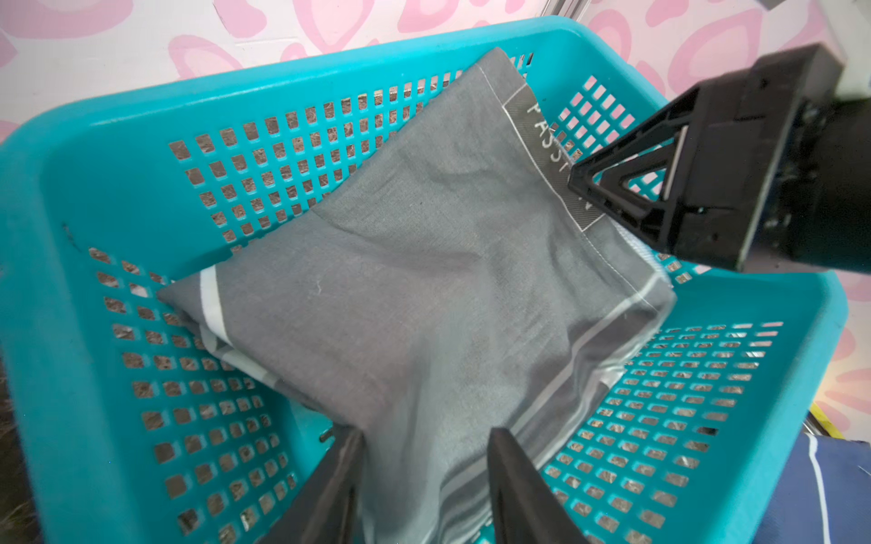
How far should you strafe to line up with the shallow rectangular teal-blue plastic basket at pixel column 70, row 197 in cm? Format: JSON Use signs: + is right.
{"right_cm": -13.5}
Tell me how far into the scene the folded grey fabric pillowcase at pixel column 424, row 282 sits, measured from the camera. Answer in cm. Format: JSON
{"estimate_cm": 18.6}
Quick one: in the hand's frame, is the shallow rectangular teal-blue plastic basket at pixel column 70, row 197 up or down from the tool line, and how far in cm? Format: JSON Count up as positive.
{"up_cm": 5.9}
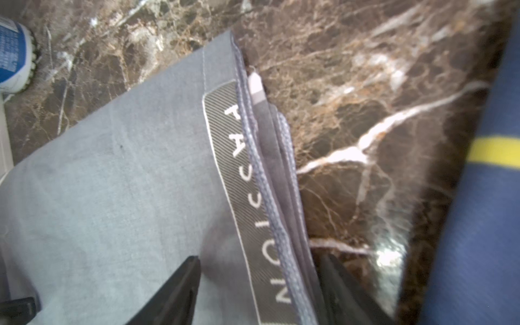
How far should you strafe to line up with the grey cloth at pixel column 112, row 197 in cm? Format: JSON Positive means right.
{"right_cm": -9.3}
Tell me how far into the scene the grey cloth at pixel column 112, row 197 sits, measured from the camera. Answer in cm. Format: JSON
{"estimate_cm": 11.5}
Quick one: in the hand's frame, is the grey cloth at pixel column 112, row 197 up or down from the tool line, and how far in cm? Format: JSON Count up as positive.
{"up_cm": 1.8}
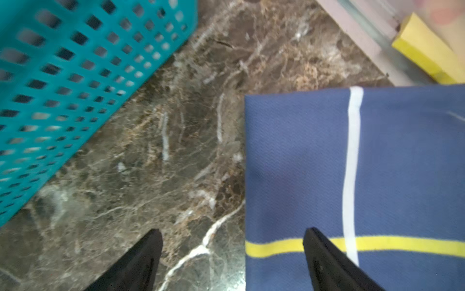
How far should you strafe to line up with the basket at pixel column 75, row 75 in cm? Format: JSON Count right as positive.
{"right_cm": -9.5}
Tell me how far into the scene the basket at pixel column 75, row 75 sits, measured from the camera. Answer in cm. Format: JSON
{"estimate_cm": 9.8}
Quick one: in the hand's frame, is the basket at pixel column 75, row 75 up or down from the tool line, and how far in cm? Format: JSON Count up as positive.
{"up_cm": 8.0}
